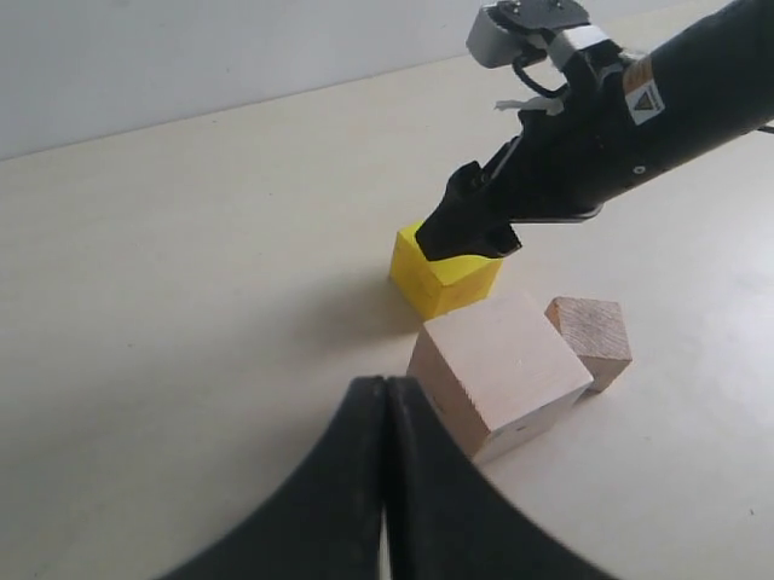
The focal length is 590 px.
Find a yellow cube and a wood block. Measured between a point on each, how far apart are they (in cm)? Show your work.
Yellow cube: pixel (442, 286), depth ≈ 43.0 cm
Wood block: pixel (593, 326), depth ≈ 43.2 cm
Difference across the image ≈ 11.3 cm
Depth difference = 43.2 − 43.0 = 0.2 cm
Distance = √(difference across the image² + depth difference²) = √(11.3² + 0.2²) = 11.3 cm
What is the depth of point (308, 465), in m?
0.082
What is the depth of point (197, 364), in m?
0.434
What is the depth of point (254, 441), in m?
0.404
